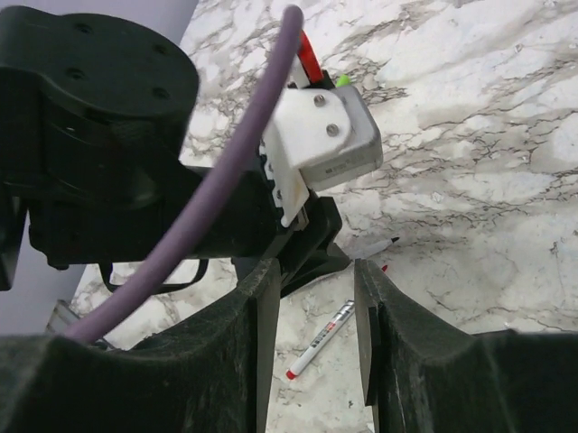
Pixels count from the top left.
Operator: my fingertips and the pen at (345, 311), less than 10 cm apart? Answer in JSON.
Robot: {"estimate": false}
